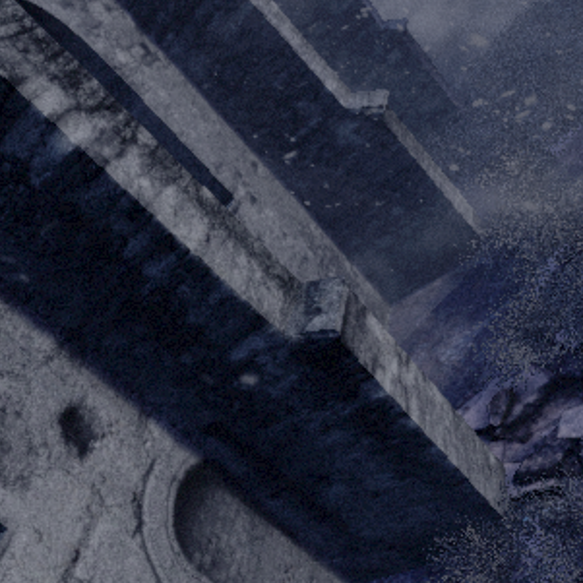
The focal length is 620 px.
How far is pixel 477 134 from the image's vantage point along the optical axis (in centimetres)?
1027

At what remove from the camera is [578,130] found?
831cm

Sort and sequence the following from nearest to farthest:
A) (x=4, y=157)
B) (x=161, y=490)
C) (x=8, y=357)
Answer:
(x=4, y=157)
(x=8, y=357)
(x=161, y=490)

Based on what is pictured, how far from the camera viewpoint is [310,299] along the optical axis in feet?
13.2

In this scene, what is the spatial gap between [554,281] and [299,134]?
11.0ft

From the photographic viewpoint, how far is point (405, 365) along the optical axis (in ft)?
14.1

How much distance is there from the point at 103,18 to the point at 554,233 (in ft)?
16.7

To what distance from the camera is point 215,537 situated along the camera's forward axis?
4.15 meters

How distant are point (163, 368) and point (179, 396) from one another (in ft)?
0.82

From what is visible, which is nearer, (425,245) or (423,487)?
(423,487)

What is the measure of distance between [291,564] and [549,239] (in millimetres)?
4058

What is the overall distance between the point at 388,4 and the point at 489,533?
15663mm

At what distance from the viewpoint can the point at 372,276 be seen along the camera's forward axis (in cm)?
841

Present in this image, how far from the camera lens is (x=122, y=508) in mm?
3707

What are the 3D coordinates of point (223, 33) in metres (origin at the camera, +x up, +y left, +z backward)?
(2.74, 0.77, -7.11)

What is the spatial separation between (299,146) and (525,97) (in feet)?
12.7

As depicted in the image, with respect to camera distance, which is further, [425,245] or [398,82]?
[398,82]

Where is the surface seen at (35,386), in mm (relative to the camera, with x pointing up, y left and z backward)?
(-601, 1599, -3708)

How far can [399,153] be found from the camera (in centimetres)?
750

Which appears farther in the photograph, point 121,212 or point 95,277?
point 95,277

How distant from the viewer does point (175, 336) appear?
391cm

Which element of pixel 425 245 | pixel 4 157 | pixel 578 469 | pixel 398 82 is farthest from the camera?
pixel 398 82

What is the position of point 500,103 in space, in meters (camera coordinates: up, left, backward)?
(2.72, -3.08, -9.97)
